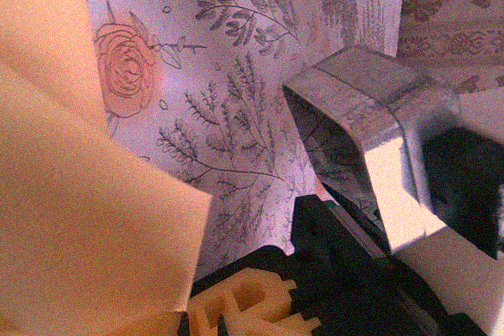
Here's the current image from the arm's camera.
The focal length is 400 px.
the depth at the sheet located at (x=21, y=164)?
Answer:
0.073 m
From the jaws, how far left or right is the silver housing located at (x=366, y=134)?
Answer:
right by 0.033 m
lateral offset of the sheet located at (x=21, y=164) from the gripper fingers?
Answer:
left by 0.034 m
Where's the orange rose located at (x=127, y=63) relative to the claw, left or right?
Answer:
left
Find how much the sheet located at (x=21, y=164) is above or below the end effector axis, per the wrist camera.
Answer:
up by 0.043 m
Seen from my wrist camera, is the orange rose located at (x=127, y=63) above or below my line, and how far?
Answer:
up by 0.054 m
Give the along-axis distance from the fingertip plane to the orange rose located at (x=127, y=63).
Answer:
0.048 m
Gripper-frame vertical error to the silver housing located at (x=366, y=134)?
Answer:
up by 0.046 m
